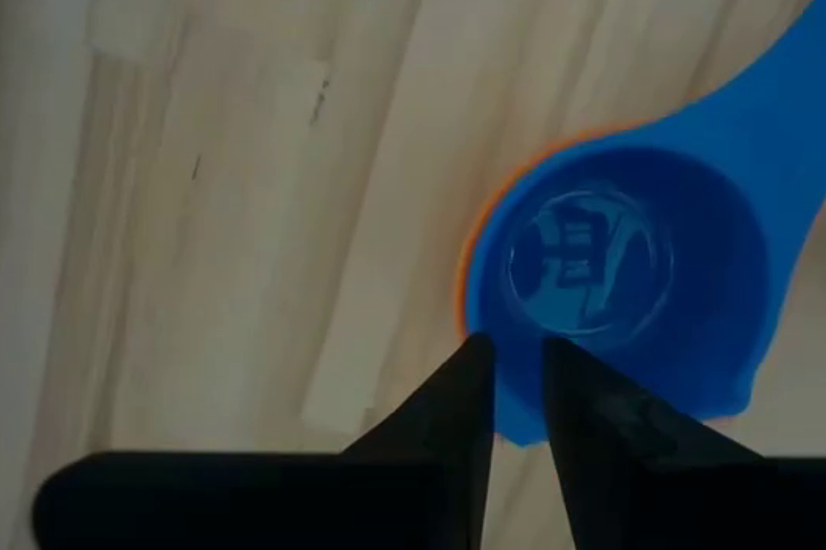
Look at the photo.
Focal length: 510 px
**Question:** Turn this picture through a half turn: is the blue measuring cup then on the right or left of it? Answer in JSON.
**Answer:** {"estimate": "left"}

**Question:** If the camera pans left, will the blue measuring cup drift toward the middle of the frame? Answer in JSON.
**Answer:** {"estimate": "no"}

